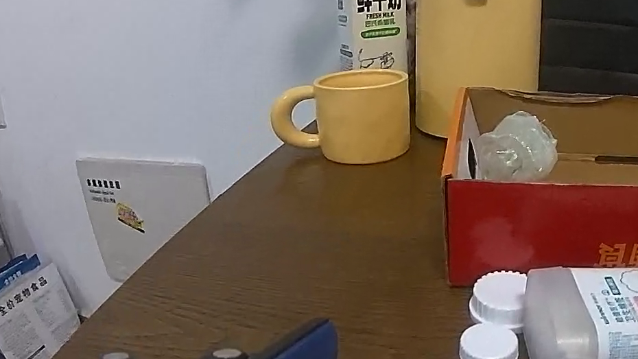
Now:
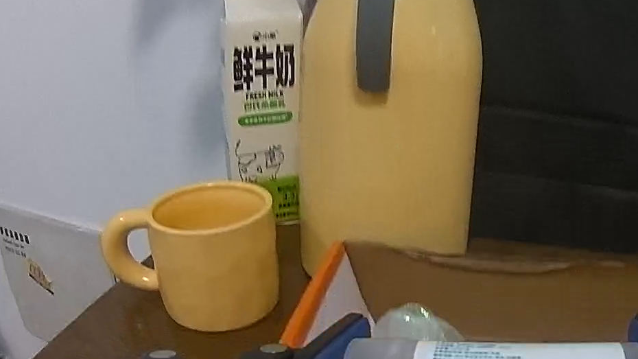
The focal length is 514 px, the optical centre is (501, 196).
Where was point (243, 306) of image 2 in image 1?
[388, 146]
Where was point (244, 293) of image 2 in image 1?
[391, 134]
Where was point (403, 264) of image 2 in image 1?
[505, 101]
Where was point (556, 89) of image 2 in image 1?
[590, 4]
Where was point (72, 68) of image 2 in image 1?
[170, 24]
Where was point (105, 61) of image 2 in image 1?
[205, 14]
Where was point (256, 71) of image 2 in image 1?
out of view
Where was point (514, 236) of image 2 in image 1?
hidden
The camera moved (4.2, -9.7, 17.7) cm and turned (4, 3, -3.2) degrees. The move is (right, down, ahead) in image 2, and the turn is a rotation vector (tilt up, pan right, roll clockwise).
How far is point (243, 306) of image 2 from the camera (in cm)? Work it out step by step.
In image 1: (388, 146)
Lens distortion: too large to triangulate
Depth by eye ~ 31.0 cm
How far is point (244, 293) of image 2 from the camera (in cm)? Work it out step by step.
In image 1: (391, 134)
Lens distortion: too large to triangulate
Depth by eye ~ 30.9 cm
